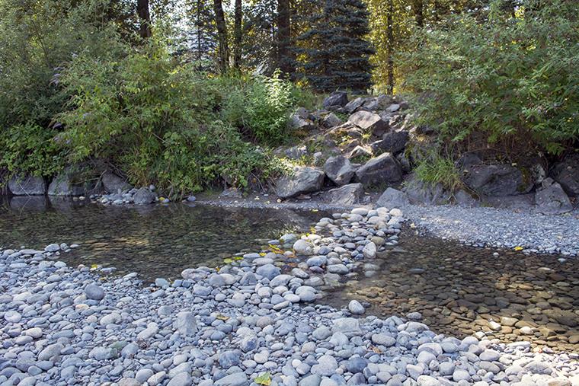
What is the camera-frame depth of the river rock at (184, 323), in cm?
314.6
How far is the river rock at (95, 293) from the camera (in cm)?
375.8
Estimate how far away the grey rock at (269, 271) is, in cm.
431.6
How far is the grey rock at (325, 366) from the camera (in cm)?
262.3
